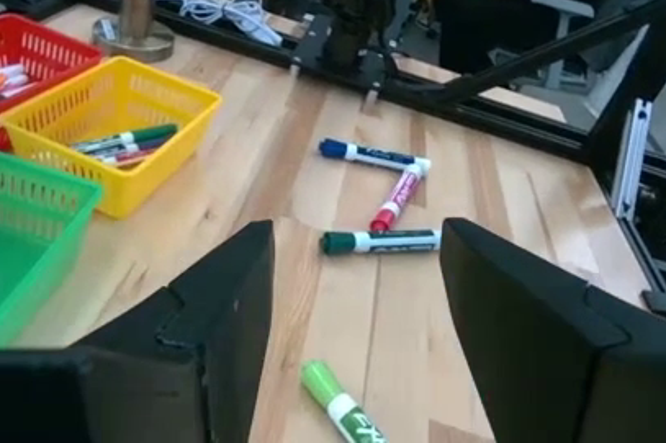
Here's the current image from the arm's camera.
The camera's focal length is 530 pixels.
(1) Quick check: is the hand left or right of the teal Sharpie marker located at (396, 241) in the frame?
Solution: Left.
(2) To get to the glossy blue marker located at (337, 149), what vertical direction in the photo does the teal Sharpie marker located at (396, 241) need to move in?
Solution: Up.
